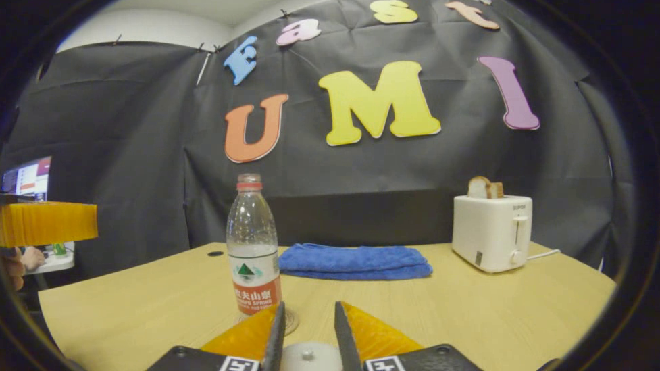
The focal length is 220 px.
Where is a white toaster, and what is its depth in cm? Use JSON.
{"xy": [490, 219], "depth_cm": 30.5}
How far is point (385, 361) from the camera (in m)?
0.063
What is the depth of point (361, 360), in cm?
6.9
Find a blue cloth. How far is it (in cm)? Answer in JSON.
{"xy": [319, 261], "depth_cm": 46.4}
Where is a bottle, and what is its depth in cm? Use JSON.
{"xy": [252, 239], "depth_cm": 24.9}
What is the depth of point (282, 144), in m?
0.704
